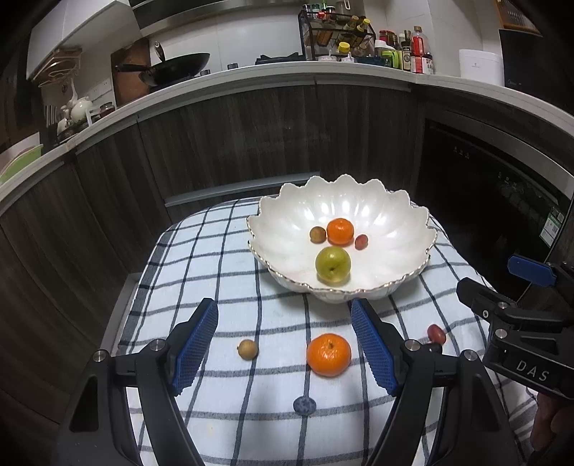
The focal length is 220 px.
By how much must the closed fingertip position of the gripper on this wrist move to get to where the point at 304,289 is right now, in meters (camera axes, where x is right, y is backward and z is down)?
(0.023, -0.114, 0.017)

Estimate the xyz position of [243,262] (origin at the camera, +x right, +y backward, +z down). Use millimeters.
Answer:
(-66, -356, 30)

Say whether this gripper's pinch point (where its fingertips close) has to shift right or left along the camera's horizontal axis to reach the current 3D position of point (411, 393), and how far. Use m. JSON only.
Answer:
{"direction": "right", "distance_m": 0.040}

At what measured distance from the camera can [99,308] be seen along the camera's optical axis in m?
0.66

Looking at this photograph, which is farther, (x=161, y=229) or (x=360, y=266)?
(x=161, y=229)

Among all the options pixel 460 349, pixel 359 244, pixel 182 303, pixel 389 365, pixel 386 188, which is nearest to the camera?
pixel 389 365

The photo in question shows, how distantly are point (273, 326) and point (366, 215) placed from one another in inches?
10.45

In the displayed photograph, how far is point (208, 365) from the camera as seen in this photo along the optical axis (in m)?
0.22

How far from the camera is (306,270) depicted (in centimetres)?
32.0

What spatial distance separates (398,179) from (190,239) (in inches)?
30.77

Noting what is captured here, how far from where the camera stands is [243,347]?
22.2 centimetres

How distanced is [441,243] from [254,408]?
1.266 feet

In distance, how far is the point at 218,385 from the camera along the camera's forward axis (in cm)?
20.1

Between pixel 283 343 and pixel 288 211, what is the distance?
0.784ft

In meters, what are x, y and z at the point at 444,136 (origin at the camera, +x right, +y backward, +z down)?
(0.522, -0.512, -0.349)

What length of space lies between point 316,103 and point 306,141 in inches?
5.31

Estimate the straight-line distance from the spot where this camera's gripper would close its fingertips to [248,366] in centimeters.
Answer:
14.2

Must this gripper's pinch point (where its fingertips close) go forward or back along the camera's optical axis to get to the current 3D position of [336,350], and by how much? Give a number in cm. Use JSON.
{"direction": "forward", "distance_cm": 6.3}

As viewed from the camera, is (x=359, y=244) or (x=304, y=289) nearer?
(x=304, y=289)

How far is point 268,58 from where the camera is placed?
641mm

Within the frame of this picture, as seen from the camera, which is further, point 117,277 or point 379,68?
point 117,277

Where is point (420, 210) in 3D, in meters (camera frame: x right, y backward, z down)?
(0.223, -0.308, -0.054)

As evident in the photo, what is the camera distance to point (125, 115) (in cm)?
48.7

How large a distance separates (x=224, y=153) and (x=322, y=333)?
24.71 inches

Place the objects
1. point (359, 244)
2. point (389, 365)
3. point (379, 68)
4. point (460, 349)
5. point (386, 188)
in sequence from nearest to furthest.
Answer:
point (389, 365) < point (460, 349) < point (359, 244) < point (379, 68) < point (386, 188)

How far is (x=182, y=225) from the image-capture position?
0.46 m

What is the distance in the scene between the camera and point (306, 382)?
0.652ft
